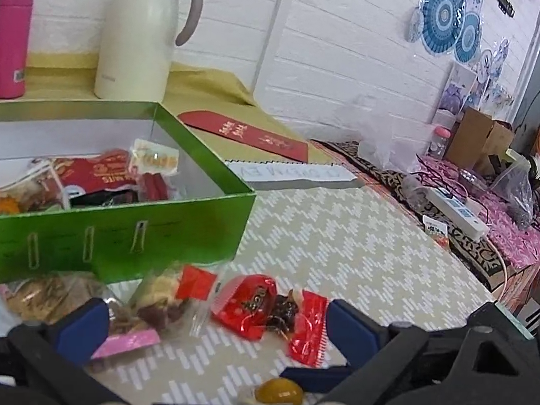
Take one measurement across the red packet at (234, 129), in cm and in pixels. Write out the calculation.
Real size ≈ 22.7 cm
Endpoints: (183, 113), (308, 154)
Size in the image = √((308 - 183)² + (154 - 113)²) = 132 px
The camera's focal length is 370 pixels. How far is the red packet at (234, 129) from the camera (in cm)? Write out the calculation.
Depth = focal length · real size / size in the image = 370 · 22.7 / 132 = 63.6 cm
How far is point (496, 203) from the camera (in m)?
1.05
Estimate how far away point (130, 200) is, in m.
0.33
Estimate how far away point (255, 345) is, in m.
0.25
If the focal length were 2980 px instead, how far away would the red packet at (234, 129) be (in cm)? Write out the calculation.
Depth = focal length · real size / size in the image = 2980 · 22.7 / 132 = 512.5 cm
